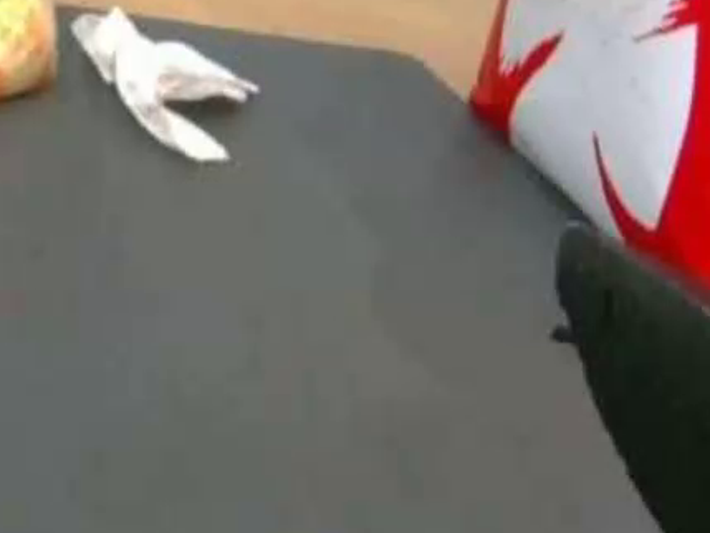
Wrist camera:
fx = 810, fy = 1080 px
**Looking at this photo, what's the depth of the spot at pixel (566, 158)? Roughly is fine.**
48 centimetres

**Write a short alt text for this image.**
A robot gripper's view of a gray surface with a crumpled white tissue and a red and white object.

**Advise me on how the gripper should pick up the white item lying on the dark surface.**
Pinch it gently around its bunched middle and lift slowly, since it looks thin and could tear.

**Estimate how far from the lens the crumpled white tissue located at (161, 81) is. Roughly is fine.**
40 centimetres

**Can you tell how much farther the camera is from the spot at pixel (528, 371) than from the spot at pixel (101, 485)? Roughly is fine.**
13 centimetres

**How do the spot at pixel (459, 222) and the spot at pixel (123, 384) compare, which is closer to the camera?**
the spot at pixel (123, 384)

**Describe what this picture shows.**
A dark gray surface holds a crumpled white tissue near the top left, with part of a yellowish rounded object at the left edge, a red and white object at the upper right, and a dark gripper finger reaching in from the right.

